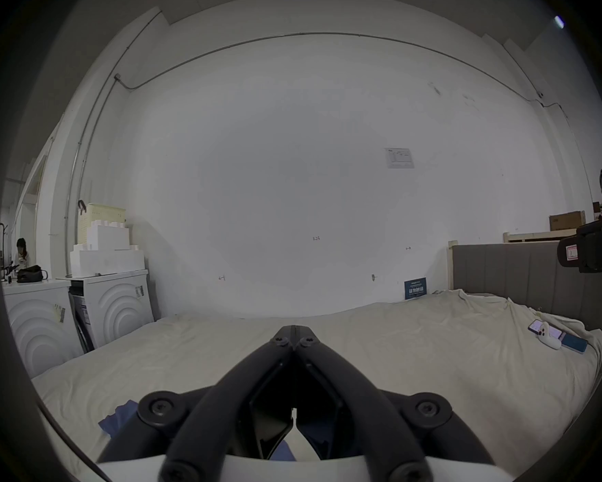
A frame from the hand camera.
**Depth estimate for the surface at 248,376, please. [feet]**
0.2 ft

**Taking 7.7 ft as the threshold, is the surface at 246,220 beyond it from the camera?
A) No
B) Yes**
A) No

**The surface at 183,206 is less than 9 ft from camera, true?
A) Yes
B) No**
A) Yes

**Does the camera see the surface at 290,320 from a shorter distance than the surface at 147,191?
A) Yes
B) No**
A) Yes

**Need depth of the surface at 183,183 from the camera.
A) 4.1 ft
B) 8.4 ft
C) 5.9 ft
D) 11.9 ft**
A) 4.1 ft

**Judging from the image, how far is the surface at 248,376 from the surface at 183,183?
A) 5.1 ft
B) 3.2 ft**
A) 5.1 ft

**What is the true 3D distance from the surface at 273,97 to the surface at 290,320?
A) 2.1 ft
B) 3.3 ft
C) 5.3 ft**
C) 5.3 ft

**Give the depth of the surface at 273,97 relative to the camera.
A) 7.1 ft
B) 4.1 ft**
B) 4.1 ft

